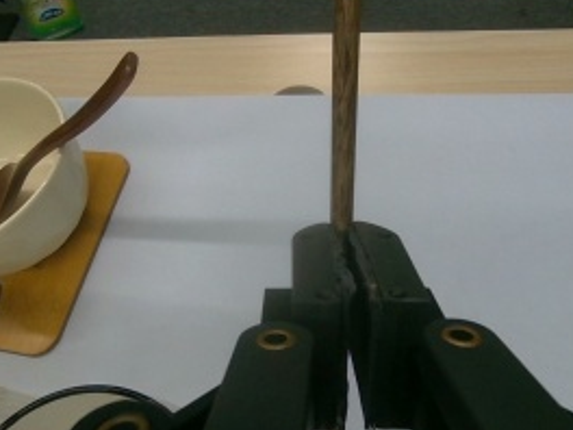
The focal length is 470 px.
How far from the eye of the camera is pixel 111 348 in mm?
265

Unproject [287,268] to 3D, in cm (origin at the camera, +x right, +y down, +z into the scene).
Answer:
(0.1, 3.1, 27.5)

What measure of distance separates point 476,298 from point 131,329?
7.60 inches

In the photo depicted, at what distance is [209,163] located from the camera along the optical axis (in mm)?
321

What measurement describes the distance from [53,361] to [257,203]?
14.9cm

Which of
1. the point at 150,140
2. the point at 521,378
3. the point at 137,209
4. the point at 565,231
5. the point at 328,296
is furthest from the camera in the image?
the point at 150,140

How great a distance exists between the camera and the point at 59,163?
9.75 inches

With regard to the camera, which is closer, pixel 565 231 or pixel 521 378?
pixel 521 378

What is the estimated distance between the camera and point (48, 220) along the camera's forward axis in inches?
9.94

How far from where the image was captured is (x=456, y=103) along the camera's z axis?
1.040ft

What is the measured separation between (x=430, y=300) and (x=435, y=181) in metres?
0.226

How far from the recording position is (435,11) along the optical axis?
4.389 feet

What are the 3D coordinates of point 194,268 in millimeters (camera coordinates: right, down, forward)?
(-55, 32, 283)

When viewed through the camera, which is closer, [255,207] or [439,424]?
[439,424]

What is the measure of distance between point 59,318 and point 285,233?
14.0cm

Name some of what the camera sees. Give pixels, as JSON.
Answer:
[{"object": "chopstick", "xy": [344, 87]}]

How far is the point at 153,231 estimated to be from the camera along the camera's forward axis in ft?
0.985

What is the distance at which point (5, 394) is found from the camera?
0.210 meters
